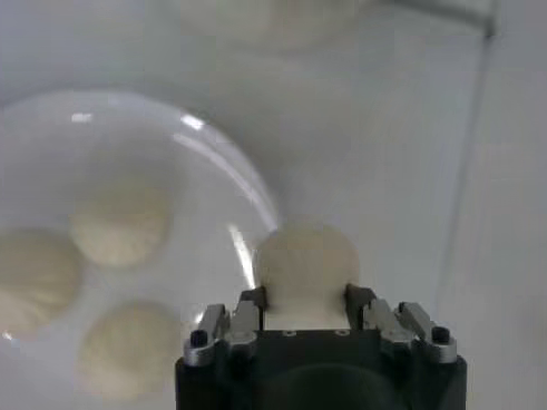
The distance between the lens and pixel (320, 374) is 5.1 in.
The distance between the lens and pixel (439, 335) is 6.0 in.
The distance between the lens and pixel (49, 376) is 12.9 in.
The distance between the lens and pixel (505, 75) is 17.8 in.
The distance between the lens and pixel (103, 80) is 13.6 in.
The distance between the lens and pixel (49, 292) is 12.8 in.
